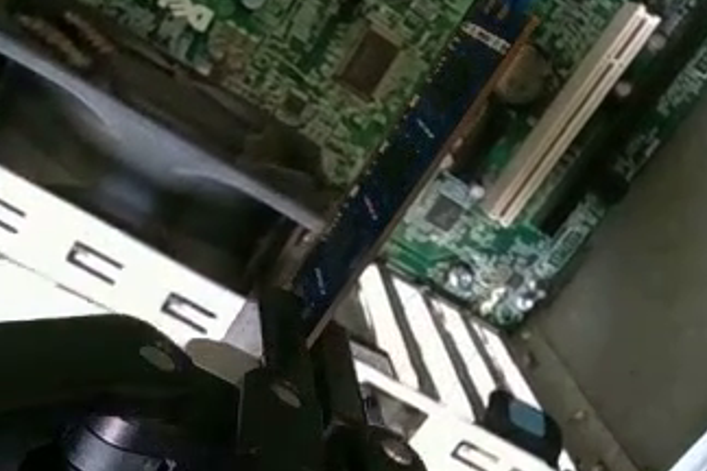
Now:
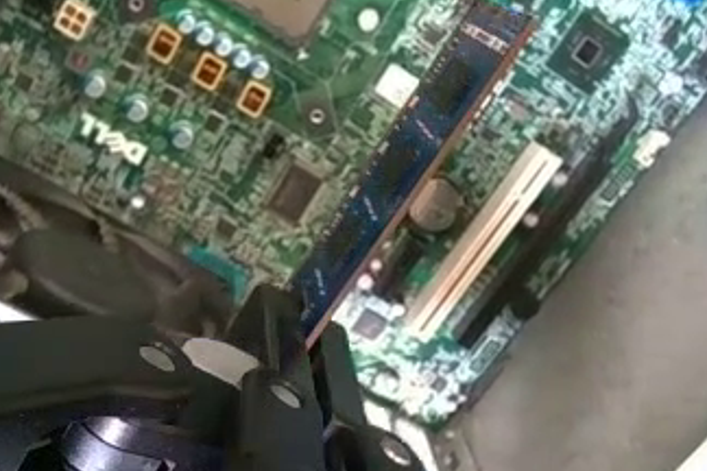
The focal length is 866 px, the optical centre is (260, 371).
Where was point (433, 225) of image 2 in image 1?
[516, 98]
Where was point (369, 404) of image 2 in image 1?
[442, 304]
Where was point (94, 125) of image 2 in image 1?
out of view
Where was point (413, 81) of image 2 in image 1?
out of view
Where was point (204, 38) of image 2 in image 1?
out of view
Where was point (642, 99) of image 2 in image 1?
out of view
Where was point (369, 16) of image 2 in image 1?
out of view
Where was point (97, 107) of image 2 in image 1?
out of view
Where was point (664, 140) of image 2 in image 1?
out of view
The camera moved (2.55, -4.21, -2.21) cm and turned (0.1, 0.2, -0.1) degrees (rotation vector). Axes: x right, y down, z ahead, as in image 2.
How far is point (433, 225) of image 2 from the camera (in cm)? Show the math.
Match in image 1: (516, 98)
Lens distortion: small
With the camera's turn undone = (516, 98) rotated by (-0.1, -0.2, 0.1) degrees = (513, 100)
Parallax in y = 100 − 225 = -125 px
Pixels from centre = 100 − 371 = -271 px
Depth = (focal length × move down − pixels from centre × move ahead) / parallax = (866 × (-4.21) − (-271) × (-2.21)) / (-125) = (-3645.86 − 598.91) / (-125) = -4244.77 / (-125) = 34.0 cm
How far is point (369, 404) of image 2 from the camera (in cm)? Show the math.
Match in image 1: (442, 304)
Lens distortion: small
With the camera's turn undone = (442, 304) rotated by (-0.1, -0.2, 0.1) degrees = (439, 306)
Parallax in y = 306 − 404 = -98 px
Pixels from centre = 306 − 371 = -65 px
Depth = (focal length × move down − pixels from centre × move ahead) / parallax = (866 × (-4.21) − (-65) × (-2.21)) / (-98) = (-3645.86 − 143.65) / (-98) = -3789.51 / (-98) = 38.7 cm
